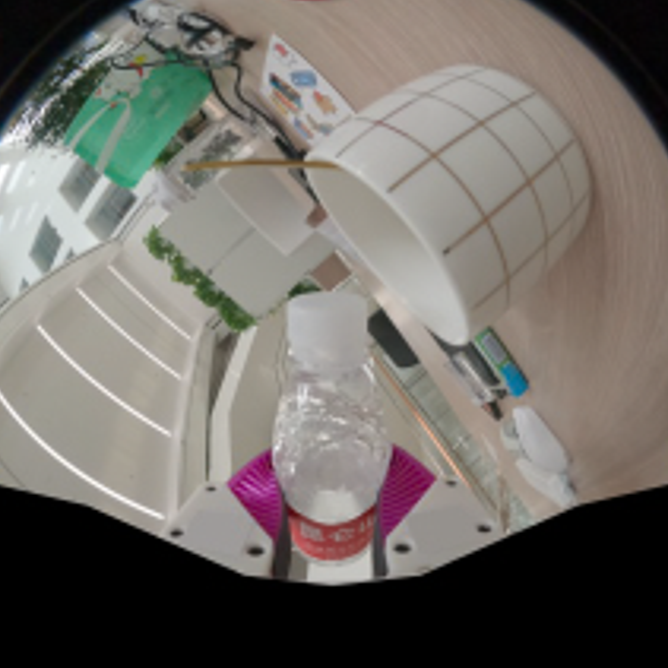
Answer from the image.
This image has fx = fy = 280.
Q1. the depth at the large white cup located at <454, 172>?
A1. About 5 centimeters.

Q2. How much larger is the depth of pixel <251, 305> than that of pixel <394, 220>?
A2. 273 centimeters.

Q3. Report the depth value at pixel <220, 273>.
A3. The depth is 259 centimeters.

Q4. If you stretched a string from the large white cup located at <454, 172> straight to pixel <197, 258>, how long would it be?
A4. The distance is about 286 centimeters.

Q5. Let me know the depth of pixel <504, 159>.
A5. 5 centimeters, roughly.

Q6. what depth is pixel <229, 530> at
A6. Somewhere near 7 centimeters.

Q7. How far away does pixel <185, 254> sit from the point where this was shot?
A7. About 239 centimeters.

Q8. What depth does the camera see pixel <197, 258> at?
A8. Depth: 245 centimeters.

